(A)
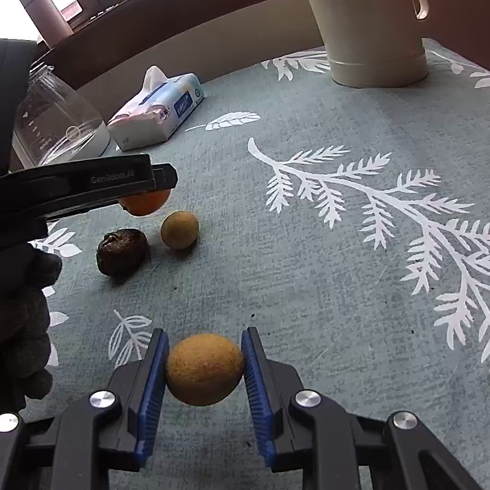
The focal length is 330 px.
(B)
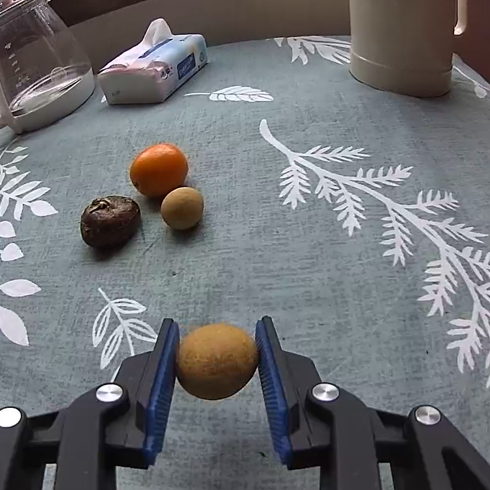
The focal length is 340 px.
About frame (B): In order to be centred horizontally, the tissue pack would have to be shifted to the right.
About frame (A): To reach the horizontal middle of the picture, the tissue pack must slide right.
